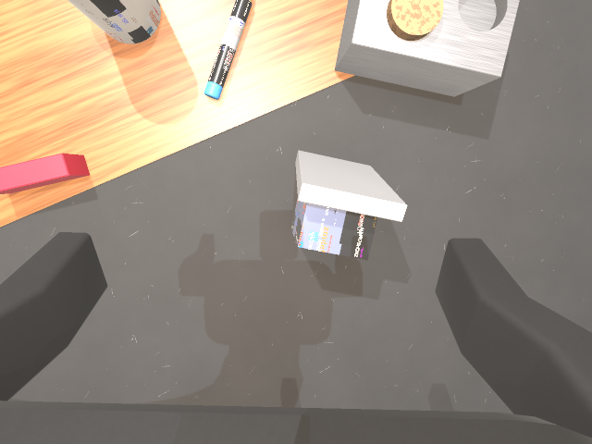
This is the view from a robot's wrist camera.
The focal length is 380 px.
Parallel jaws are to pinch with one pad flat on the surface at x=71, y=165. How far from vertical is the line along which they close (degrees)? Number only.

90

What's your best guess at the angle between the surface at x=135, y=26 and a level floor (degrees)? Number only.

90

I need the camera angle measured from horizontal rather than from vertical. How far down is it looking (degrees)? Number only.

82

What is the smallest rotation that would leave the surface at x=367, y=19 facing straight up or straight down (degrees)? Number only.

0

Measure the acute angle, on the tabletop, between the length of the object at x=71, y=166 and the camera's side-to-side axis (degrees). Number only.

13

